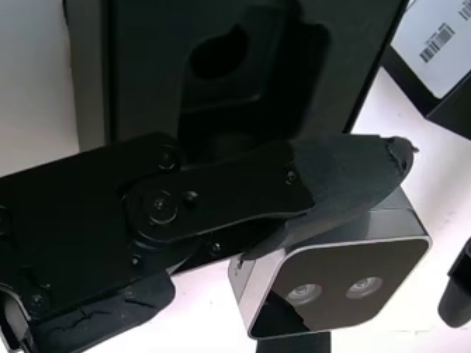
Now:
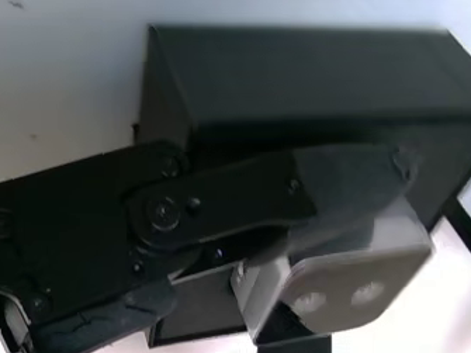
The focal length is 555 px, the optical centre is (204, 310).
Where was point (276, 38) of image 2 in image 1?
out of view
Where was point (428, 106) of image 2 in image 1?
out of view
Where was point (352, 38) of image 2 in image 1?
out of view
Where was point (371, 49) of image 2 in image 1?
out of view
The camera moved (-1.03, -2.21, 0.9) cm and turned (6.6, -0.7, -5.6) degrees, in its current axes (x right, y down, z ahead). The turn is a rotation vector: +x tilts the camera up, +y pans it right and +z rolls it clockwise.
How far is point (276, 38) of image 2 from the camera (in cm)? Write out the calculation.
Match in image 1: out of view, so can't triangulate
Estimated depth: about 14.1 cm
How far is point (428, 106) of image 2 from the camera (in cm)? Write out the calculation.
Match in image 1: out of view, so can't triangulate
Estimated depth: about 13.5 cm
